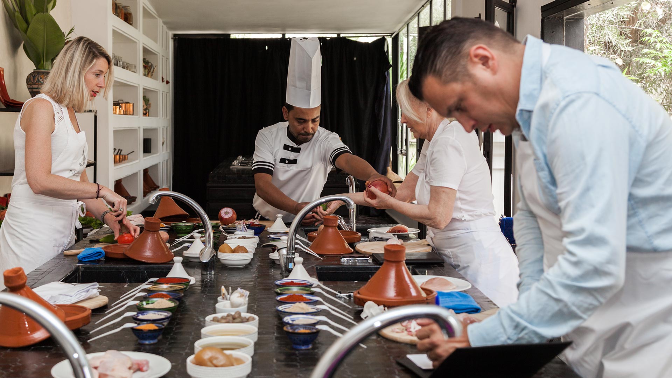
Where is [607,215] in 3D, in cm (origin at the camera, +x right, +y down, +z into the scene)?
(41, 4, 91)

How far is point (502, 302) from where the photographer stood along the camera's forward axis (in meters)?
2.35

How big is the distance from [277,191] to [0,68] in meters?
1.86

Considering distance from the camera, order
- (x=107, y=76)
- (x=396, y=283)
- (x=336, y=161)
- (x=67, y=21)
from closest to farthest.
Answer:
(x=396, y=283)
(x=107, y=76)
(x=336, y=161)
(x=67, y=21)

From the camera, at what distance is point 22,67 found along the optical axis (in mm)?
4215

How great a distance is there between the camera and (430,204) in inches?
93.3

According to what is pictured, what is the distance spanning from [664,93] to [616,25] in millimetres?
574

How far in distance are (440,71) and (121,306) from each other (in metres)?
1.18

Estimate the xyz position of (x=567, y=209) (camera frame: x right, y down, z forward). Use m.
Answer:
(0.37, 0.03, 0.95)

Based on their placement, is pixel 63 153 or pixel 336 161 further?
pixel 336 161

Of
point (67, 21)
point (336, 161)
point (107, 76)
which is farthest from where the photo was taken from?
point (67, 21)

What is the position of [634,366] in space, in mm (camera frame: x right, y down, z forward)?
(580, 346, 1162)

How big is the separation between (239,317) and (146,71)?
22.0ft

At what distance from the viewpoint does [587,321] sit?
4.02 feet

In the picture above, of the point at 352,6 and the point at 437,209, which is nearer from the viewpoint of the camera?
the point at 437,209

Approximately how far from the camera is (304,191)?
12.5 feet

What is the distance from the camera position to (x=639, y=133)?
97 cm

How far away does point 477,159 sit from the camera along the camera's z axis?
247 centimetres

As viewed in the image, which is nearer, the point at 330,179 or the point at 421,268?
the point at 421,268

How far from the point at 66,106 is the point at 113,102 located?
3.90 m

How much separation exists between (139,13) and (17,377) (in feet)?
20.4

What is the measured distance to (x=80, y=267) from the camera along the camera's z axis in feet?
7.34

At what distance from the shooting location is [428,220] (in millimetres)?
2379
